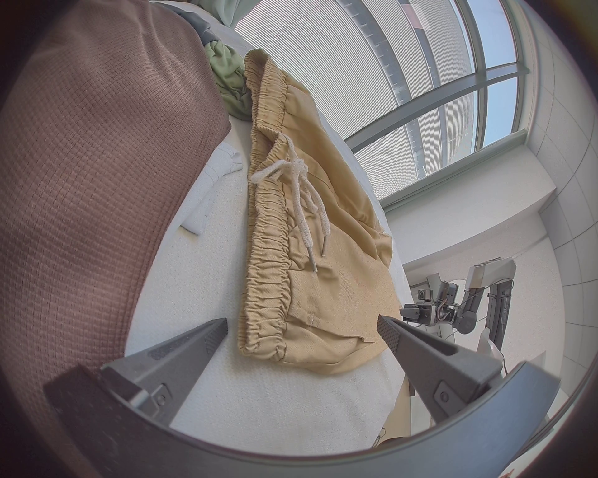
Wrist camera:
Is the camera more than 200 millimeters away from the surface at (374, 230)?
yes
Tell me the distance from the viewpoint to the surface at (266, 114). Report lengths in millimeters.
134 millimeters
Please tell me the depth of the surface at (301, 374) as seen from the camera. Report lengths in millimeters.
97 millimeters
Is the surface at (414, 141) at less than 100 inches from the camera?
yes
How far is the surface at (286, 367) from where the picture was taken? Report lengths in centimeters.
9.2 centimeters
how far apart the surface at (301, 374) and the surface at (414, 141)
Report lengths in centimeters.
193.2 centimeters
